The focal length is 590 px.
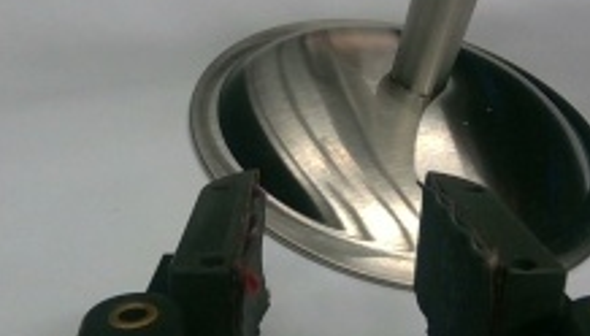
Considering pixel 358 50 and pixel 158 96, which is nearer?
pixel 158 96

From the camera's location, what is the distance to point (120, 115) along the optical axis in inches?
7.55

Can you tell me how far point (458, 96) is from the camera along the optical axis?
0.697ft

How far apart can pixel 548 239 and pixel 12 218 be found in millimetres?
149

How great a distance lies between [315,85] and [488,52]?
0.084 metres

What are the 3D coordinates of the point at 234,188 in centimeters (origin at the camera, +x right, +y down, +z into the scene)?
(-1.0, 0.3, 9.5)

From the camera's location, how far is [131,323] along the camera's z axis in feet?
0.223

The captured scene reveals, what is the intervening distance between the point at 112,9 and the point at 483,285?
213 millimetres

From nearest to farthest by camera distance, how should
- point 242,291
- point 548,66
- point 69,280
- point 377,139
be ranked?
point 242,291 < point 69,280 < point 377,139 < point 548,66

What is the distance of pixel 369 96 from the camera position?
0.209 meters

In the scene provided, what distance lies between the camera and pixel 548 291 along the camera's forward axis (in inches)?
2.75

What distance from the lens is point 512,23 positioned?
0.284 meters

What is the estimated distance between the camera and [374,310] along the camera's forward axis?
14.5cm

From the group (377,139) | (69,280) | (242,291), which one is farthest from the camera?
(377,139)

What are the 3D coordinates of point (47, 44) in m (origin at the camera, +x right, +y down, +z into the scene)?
(-0.092, -0.045, 0.217)

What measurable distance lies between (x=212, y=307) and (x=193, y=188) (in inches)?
3.95

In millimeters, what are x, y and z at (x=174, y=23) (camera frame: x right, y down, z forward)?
(-49, -59, 242)

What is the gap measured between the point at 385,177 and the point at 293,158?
0.029 meters

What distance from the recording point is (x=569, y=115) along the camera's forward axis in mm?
218

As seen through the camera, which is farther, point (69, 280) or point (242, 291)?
point (69, 280)

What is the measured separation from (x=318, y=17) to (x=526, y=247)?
0.671ft

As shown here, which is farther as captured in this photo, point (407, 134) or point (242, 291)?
point (407, 134)

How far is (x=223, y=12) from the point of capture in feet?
0.833
